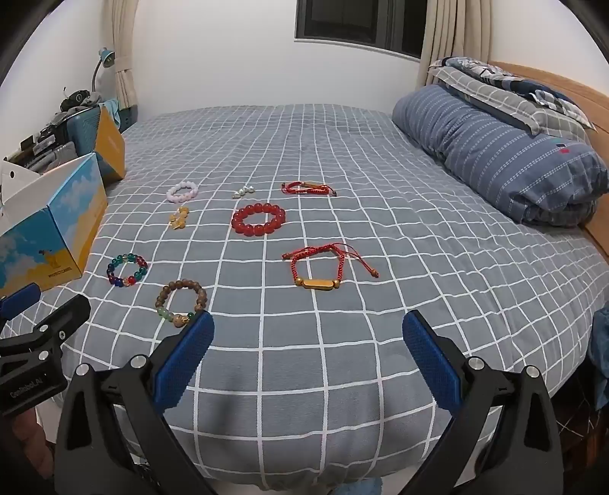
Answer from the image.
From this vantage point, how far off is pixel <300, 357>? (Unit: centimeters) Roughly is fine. The camera is separated from pixel <300, 357> by 17 cm.
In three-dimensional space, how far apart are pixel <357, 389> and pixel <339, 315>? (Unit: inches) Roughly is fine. A string stretched from pixel <357, 389> to pixel <339, 315> would measure 3 in.
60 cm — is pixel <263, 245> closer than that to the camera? yes
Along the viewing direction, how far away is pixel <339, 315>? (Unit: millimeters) From the lens, pixel <339, 315> is about 209 mm away.
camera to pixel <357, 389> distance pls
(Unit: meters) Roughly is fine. In camera coordinates, pixel <357, 389> has a depth of 0.15 m.
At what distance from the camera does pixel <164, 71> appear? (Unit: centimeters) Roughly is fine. From the viewpoint of this photo, pixel <164, 71> is 84 cm away.
